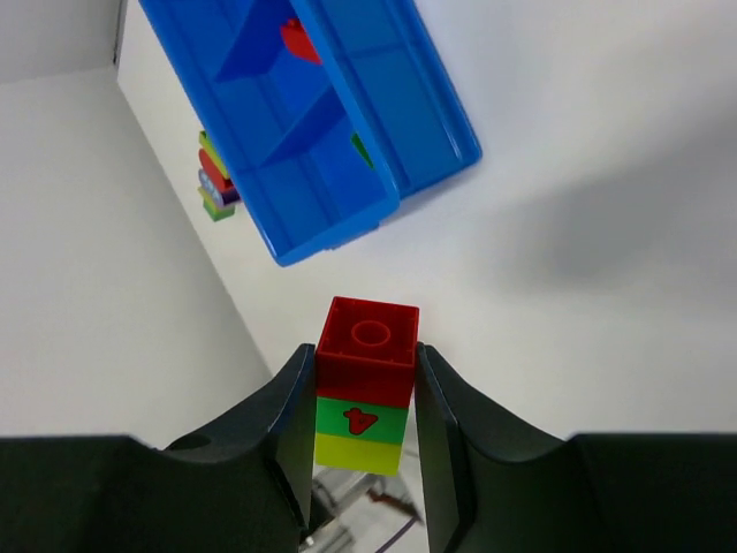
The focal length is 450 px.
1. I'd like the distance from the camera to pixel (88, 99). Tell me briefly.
Maybe 84.7 cm.
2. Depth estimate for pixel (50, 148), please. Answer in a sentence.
Its depth is about 80.6 cm.
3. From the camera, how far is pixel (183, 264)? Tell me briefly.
About 91.0 cm.
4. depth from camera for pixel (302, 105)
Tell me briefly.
Roughly 41.3 cm from the viewpoint.
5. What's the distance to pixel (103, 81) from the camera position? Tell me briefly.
Looks like 86.3 cm.
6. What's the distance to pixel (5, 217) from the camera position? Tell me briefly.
Maybe 76.3 cm.
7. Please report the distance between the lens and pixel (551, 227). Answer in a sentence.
I'd say 28.3 cm.
